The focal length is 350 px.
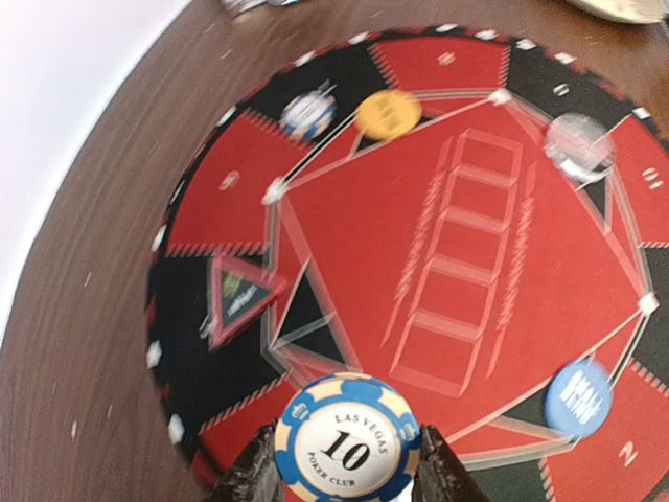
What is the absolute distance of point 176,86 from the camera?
1.099 feet

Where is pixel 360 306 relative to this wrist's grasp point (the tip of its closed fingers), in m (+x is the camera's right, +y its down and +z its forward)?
(0.009, -0.024, 0.127)

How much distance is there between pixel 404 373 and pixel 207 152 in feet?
0.79

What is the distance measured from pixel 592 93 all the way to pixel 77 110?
584 millimetres

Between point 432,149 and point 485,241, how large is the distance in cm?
8.1

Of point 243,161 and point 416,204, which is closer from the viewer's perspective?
point 416,204

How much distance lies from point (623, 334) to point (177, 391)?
31.2 cm

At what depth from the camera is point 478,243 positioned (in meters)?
0.22

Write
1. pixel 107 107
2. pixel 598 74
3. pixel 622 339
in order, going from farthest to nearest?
pixel 107 107
pixel 598 74
pixel 622 339

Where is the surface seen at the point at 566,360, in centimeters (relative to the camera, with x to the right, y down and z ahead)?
(14.0, 6.2, 18.7)

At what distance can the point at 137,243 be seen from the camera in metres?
0.27

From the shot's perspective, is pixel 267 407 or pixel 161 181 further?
pixel 161 181

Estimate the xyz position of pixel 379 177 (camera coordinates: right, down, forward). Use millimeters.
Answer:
(26, -61, 248)

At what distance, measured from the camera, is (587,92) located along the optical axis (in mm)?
248

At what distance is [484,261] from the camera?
216 mm

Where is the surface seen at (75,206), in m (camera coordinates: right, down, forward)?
(-0.293, -0.060, 0.304)

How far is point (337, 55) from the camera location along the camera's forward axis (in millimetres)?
301

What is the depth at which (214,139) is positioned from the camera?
0.946 feet

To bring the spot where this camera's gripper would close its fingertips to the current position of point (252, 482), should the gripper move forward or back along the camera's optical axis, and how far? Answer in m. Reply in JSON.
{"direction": "back", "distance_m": 0.031}

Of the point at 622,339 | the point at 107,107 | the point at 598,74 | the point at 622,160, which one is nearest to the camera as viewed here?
the point at 622,339

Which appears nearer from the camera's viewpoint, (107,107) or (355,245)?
(355,245)

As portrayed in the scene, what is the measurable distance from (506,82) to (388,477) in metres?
0.31

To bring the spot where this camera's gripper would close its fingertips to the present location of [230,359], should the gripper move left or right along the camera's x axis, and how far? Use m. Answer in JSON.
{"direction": "left", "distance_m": 0.077}

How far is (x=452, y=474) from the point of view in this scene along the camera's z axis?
0.213ft

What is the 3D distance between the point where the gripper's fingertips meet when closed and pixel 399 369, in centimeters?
11.6

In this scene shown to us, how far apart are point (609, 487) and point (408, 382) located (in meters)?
0.16

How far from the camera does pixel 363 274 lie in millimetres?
227
